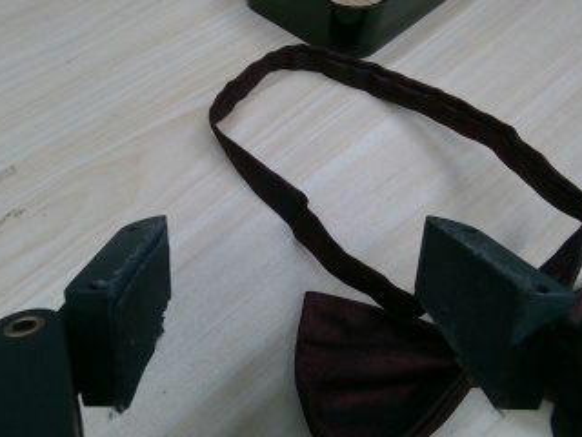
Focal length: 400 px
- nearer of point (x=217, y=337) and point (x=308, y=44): Point (x=217, y=337).
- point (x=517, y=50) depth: 221 millimetres.
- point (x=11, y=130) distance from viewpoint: 193 millimetres.
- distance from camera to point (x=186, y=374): 137 millimetres.
